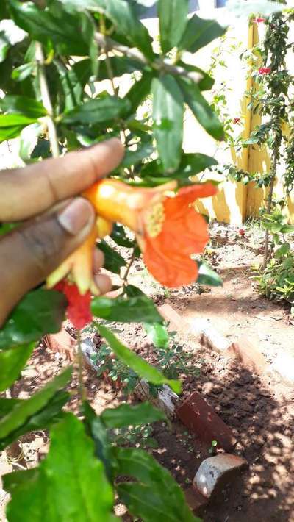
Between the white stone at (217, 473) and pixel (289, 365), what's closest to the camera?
Of the white stone at (217, 473) and pixel (289, 365), the shallower in depth is the white stone at (217, 473).
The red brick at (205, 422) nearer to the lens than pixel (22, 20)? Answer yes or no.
no
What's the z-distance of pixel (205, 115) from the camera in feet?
The distance between the lens and pixel (205, 115) is 3.0 feet.
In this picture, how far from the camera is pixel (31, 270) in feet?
From the lens, pixel (31, 270) is about 3.1 feet away.
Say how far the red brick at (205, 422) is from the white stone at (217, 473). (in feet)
The distance from the red brick at (205, 422) to the white stone at (217, 473) is 0.6 feet.
